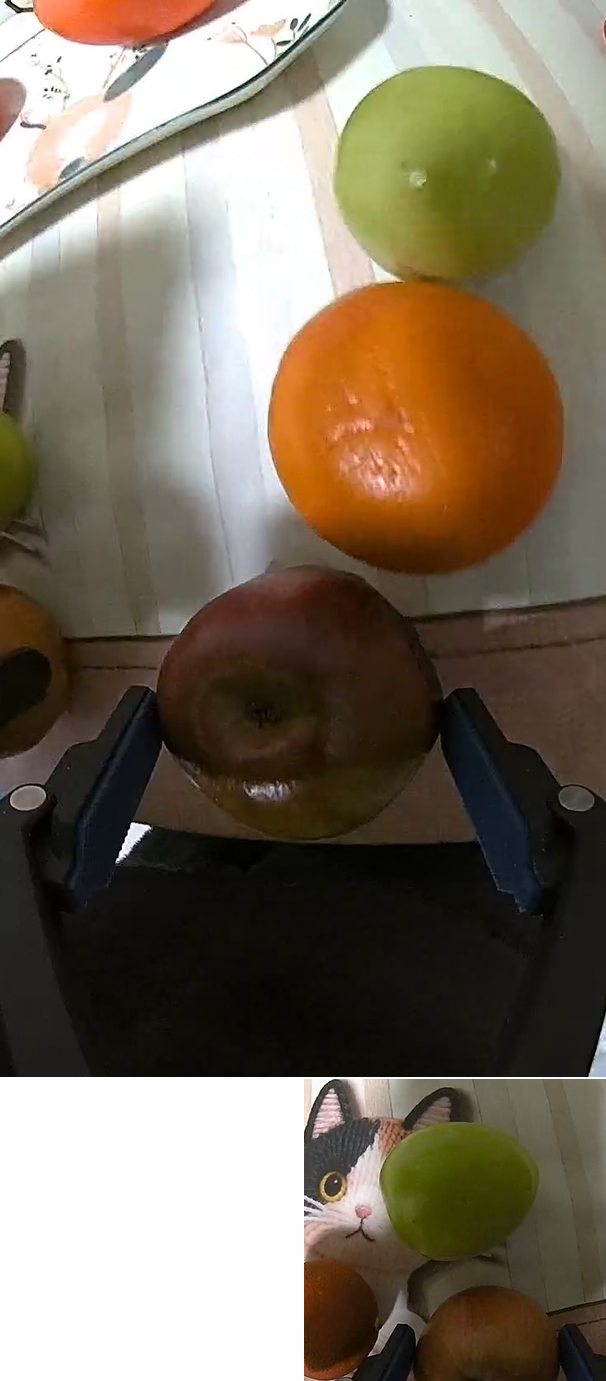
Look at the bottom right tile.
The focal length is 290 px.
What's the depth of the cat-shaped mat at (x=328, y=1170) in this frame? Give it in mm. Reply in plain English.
It's 129 mm away.
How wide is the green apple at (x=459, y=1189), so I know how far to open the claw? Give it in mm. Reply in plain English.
That'd be about 53 mm.
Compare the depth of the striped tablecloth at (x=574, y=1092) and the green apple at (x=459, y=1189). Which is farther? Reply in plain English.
The striped tablecloth, by depth.
